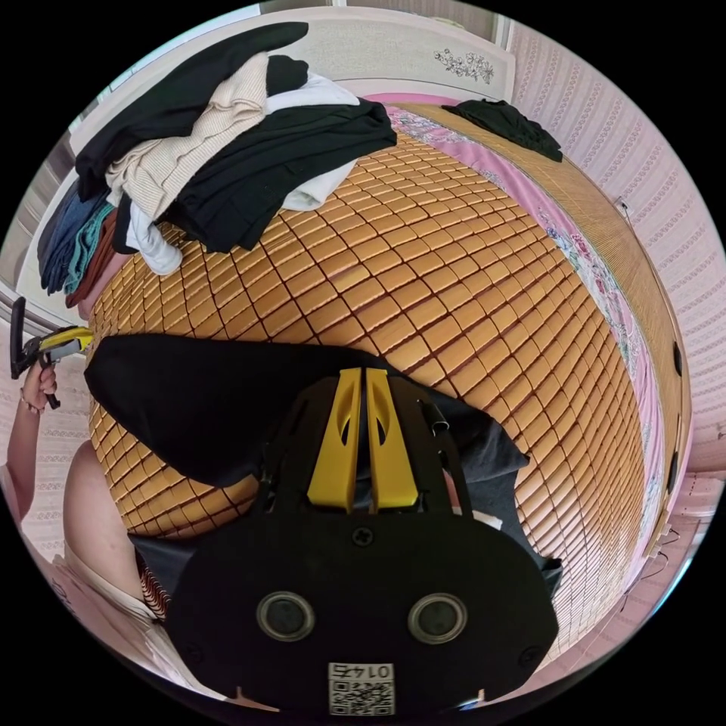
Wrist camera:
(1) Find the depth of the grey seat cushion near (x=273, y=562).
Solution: no grey seat cushion visible
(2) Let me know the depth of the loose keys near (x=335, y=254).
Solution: not in frame
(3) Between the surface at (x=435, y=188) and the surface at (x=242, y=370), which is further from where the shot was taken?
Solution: the surface at (x=435, y=188)
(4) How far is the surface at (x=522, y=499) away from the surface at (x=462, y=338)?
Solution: 163mm
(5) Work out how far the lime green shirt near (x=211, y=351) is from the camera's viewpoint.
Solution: no lime green shirt visible
